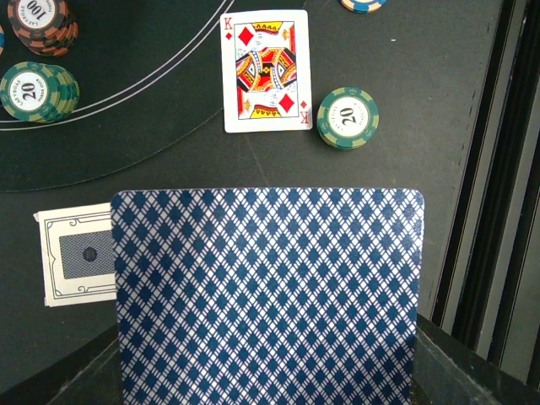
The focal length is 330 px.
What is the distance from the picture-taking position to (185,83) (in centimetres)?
23.5

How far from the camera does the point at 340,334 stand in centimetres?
6.9

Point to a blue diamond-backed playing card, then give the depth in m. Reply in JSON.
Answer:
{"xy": [266, 296], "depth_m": 0.067}

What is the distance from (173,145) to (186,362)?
0.191 metres

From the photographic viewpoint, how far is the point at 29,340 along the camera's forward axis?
0.237 metres

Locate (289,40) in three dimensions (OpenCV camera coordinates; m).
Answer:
(0.014, -0.116, 0.233)

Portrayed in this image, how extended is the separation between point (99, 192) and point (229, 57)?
13.4 centimetres

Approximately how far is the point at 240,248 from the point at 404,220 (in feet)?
0.111

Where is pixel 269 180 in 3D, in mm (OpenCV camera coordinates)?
(-1, -17, 234)

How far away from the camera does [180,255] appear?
65 millimetres

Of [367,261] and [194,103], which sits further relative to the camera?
[194,103]

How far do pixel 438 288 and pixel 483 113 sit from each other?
0.420ft

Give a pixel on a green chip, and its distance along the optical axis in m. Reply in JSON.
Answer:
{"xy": [348, 118], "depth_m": 0.217}

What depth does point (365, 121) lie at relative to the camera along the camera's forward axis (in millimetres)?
217

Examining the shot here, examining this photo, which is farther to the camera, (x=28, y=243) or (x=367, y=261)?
(x=28, y=243)

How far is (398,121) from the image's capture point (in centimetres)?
23.3

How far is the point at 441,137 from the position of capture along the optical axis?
9.17 inches

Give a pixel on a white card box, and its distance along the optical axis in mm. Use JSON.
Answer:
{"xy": [75, 257], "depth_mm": 217}

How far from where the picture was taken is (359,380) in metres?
0.071
